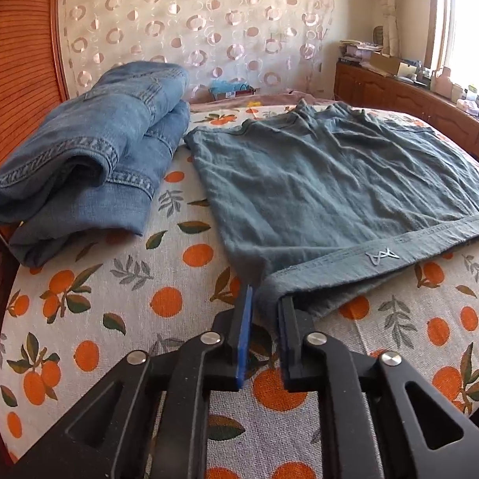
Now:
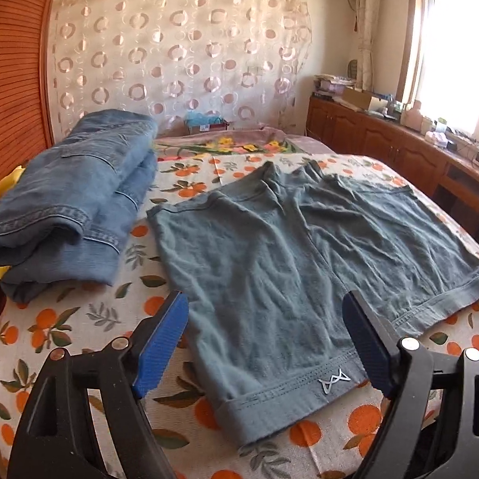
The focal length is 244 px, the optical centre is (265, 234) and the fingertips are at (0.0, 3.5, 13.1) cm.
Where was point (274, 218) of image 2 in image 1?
[308, 140]
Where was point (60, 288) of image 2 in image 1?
[80, 244]
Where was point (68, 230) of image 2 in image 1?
[89, 166]
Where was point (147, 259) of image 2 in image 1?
[186, 204]
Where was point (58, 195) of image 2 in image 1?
[77, 129]
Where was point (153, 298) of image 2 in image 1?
[195, 246]
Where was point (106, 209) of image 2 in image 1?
[136, 149]
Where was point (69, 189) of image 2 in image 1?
[91, 122]
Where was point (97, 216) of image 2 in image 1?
[124, 156]
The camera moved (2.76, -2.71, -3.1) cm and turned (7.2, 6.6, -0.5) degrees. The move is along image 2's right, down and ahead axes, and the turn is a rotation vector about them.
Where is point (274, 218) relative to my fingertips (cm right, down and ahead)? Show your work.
Same point in image 1: (308, 140)
Lens distortion: too large to triangulate
Depth by eye ≈ 29.0 cm
Right of the camera = (x - centre x) · depth / focal length = (274 - 265) · 29.0 / 244 = 1.1 cm
Down from the camera = (y - centre y) · depth / focal length = (218 - 234) · 29.0 / 244 = -1.9 cm
From the fingertips = (right, down, depth) - fingertips = (1.1, -1.9, 29.0) - (0.0, 3.5, 13.1) = (1.1, -5.4, 15.9) cm
Would the fingertips close on that exact spot? no
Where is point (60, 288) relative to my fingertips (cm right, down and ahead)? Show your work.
Same point in image 1: (80, 244)
Lens distortion: too large to triangulate
Depth by eye ≈ 17.4 cm
Right of the camera ≈ -20.5 cm
Down from the camera ≈ 5.4 cm
From the fingertips = (right, down, depth) - fingertips = (-20.5, 5.4, 17.4) - (0.0, 3.5, 13.1) = (-20.5, 1.9, 4.3) cm
Would the fingertips close on that exact spot? no
